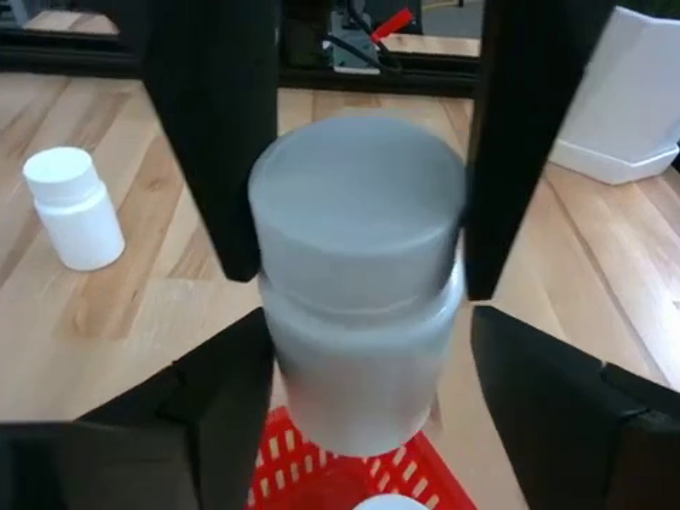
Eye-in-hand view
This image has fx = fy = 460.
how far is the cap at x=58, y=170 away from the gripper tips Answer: 0.236 meters.
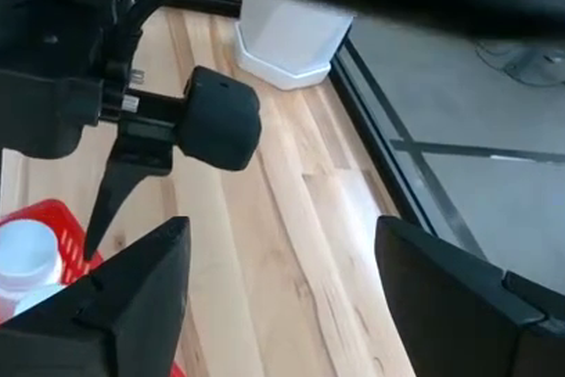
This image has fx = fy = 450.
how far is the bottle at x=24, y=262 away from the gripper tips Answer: 0.183 meters.
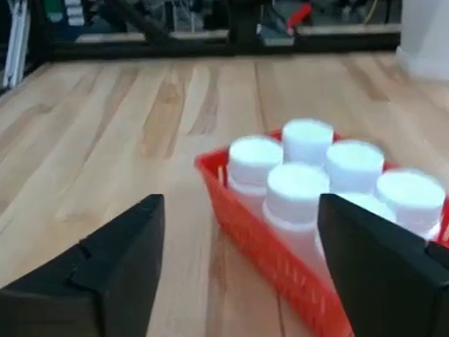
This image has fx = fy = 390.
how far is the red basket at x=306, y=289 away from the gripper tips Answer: 0.111 meters.
